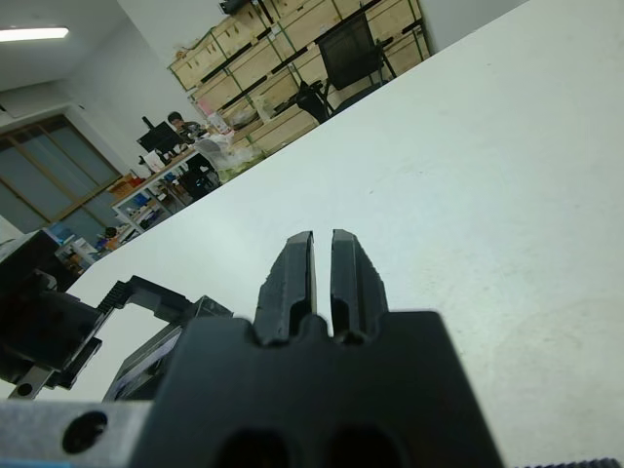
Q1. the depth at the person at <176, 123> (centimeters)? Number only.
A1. 342.5

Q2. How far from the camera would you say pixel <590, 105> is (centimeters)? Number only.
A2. 20.7

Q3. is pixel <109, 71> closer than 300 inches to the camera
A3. yep

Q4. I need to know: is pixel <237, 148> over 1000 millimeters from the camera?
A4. yep

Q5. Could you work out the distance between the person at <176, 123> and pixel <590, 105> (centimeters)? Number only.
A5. 400.0

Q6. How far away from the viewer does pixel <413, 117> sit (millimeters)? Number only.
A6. 375

